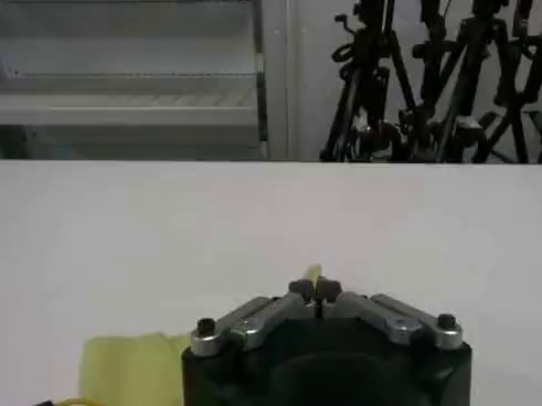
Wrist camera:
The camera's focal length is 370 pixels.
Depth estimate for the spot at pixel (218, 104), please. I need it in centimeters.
That's 87.6 cm.
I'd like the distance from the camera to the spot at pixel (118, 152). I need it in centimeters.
It's 130.2 cm away.
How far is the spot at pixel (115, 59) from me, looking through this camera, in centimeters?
Somewhere near 120.6 cm.
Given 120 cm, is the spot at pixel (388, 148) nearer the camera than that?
Yes
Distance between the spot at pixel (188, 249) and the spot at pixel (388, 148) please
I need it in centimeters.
About 72.7 cm, straight-line.
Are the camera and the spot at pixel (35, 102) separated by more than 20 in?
Yes
